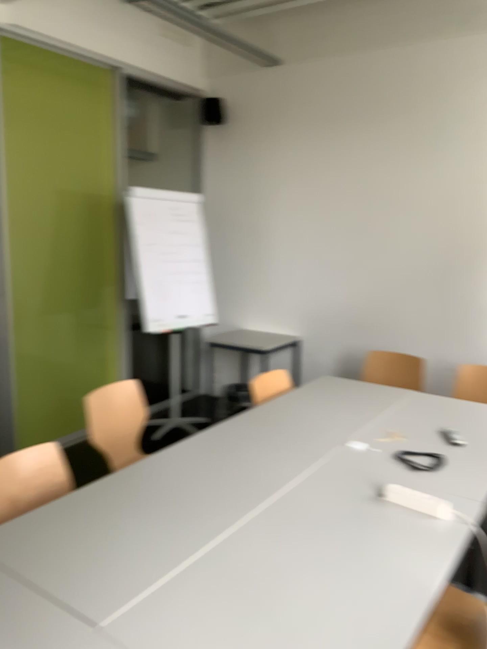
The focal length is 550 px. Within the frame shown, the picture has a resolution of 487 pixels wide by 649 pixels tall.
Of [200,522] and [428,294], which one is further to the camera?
[428,294]

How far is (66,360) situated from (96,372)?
0.33 metres

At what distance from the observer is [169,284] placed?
410 cm

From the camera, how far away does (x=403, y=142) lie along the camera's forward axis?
4199 millimetres

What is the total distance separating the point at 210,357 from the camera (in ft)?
15.0

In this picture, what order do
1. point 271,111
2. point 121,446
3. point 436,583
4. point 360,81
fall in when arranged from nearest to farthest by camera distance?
point 436,583 → point 121,446 → point 360,81 → point 271,111

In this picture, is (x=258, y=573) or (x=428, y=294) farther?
(x=428, y=294)

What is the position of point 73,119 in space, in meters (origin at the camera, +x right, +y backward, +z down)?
(-1.21, -3.91, -1.42)

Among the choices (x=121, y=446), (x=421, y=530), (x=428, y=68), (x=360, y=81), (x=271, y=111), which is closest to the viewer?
(x=421, y=530)

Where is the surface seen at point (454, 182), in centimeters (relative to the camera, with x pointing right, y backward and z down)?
(156, -402, -99)

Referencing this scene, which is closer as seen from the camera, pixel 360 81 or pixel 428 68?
pixel 428 68

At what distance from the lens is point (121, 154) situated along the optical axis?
4.37 meters

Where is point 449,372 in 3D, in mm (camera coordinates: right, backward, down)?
(1580, -4180, 423)

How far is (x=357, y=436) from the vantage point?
97.5 inches

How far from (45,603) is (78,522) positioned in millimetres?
370

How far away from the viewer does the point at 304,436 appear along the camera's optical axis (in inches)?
96.6

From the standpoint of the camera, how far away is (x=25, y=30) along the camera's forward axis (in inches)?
137

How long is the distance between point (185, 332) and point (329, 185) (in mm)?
1737

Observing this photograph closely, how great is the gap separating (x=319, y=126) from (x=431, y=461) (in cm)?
322

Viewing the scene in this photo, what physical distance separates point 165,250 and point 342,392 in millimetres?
1739

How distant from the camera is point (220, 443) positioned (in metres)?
2.34

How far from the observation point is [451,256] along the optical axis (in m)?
4.10

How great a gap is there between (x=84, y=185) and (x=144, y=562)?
3195 mm
